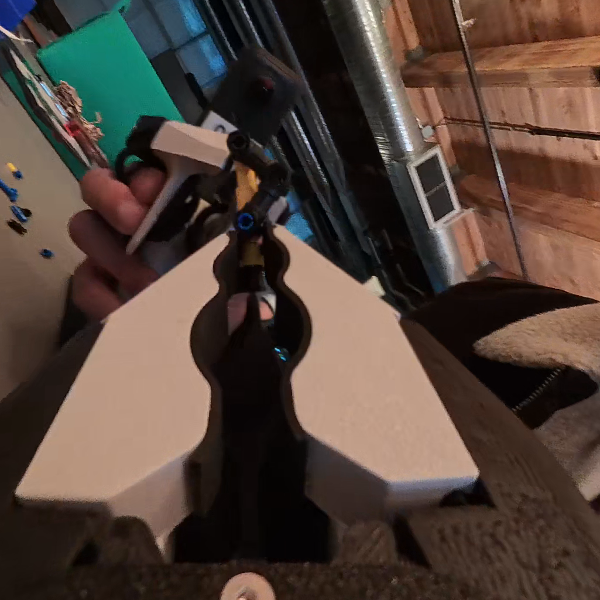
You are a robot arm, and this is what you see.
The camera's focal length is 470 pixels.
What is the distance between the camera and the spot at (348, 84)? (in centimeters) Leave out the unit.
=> 490.4
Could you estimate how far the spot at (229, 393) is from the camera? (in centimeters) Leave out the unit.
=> 35.8
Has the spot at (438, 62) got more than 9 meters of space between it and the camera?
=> No.
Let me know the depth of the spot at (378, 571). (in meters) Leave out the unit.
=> 0.055
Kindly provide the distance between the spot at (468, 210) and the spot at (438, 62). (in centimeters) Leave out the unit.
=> 135.7
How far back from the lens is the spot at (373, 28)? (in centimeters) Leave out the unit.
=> 352.9
